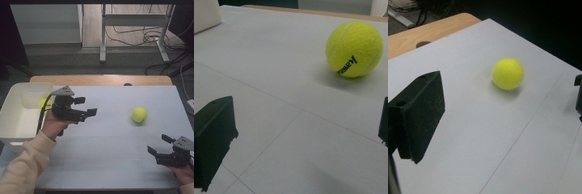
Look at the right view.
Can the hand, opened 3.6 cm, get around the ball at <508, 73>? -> no
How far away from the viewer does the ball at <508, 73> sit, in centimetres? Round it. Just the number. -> 34
